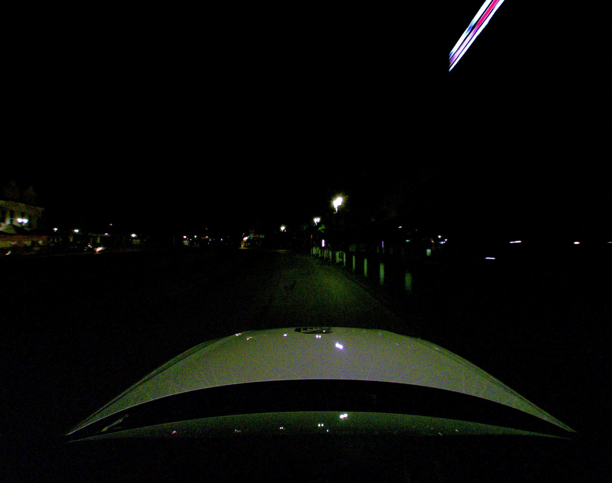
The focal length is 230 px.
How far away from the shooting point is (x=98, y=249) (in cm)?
4992

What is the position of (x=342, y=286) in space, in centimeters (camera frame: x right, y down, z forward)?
(111, 159, 804)

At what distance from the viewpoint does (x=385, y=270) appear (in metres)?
11.4

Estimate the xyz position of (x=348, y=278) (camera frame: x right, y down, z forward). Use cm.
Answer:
(164, 162, 990)

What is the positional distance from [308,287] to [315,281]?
146cm

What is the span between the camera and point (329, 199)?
109ft

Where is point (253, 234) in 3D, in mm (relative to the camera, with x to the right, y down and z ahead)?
(-17714, -1682, 70954)

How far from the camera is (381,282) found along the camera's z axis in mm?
7586

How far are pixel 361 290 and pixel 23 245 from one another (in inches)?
1497

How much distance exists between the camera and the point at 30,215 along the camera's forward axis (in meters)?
36.5

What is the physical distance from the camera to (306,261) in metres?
18.7

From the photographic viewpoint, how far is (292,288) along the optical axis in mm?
7831

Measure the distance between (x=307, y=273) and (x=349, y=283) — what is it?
11.0 ft

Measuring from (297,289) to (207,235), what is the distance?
2574 inches

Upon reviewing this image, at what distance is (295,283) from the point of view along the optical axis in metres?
8.81

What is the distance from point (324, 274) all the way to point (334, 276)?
59cm

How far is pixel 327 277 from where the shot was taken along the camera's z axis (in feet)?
32.8
